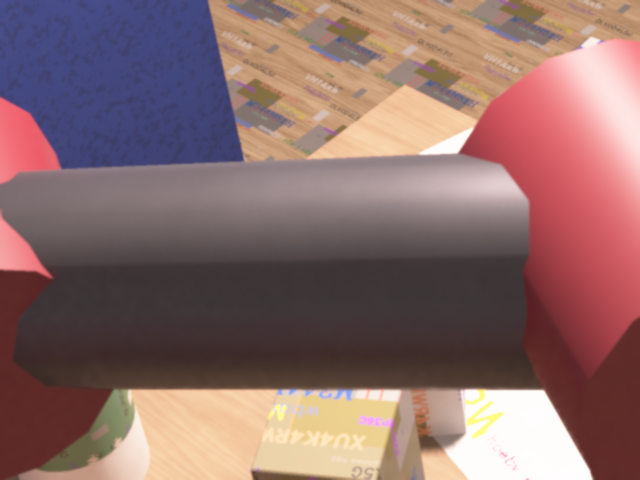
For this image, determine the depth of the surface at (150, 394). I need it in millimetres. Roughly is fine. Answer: Somewhere near 1152 mm.
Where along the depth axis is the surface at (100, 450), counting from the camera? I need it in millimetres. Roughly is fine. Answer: It's 1060 mm away.
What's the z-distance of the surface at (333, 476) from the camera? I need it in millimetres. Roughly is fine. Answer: About 921 mm from the camera.
